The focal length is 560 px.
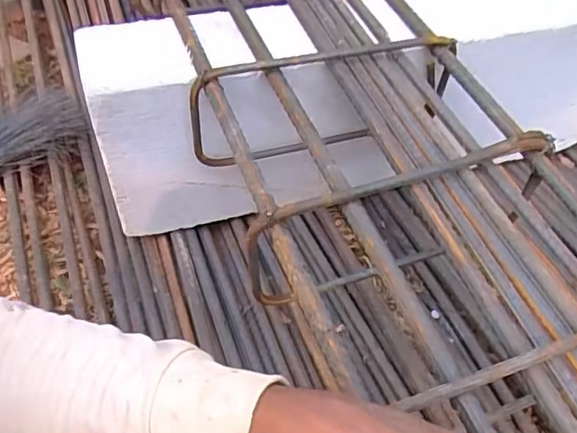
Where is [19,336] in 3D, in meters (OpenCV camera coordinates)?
(-0.137, 0.061, 0.282)

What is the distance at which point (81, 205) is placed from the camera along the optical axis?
72.4 cm

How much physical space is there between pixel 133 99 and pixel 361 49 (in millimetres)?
201

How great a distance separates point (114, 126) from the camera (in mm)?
499

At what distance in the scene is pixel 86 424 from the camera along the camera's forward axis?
0.249 metres

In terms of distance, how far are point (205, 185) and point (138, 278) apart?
0.140 metres

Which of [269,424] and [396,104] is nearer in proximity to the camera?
[269,424]

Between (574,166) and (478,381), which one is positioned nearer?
(478,381)

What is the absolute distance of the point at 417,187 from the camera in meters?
0.402

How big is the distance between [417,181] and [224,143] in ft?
0.780

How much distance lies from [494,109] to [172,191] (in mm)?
315

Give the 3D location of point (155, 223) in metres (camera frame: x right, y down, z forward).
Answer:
(-0.143, 0.008, 0.601)

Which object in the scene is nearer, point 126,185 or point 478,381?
point 478,381

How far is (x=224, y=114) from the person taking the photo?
43.8 centimetres

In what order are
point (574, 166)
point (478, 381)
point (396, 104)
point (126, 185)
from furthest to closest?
point (574, 166)
point (126, 185)
point (396, 104)
point (478, 381)

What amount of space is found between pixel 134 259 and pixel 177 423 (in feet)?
1.392

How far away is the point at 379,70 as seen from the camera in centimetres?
50.3

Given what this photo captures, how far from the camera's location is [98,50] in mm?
505

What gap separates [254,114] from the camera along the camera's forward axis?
53.3 centimetres

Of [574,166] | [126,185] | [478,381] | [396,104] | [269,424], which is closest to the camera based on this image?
[269,424]

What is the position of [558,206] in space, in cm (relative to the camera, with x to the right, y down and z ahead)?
(30.7, -1.0, 63.8)

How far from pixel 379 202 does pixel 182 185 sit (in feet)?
0.797

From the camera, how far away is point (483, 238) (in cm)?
38.3
